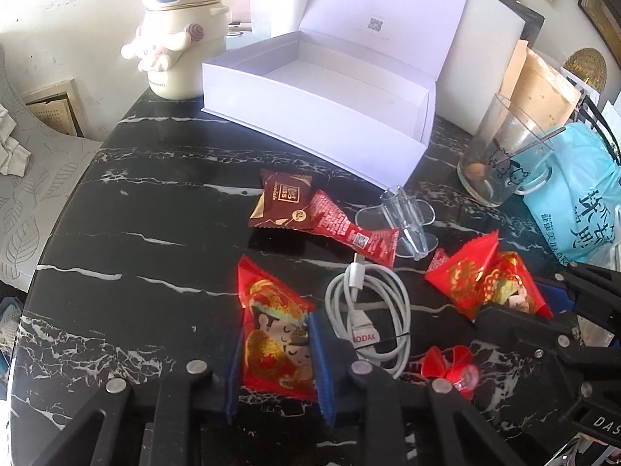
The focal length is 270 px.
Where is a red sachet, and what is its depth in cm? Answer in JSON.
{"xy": [375, 244], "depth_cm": 17.9}
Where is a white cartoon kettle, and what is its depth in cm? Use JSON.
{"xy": [182, 30], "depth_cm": 18.4}
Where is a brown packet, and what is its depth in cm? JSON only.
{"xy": [282, 207], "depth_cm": 18.3}
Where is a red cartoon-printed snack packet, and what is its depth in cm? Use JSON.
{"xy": [277, 363], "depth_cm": 10.4}
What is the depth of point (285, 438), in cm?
11.9
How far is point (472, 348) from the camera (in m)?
0.153
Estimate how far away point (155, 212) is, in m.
0.187
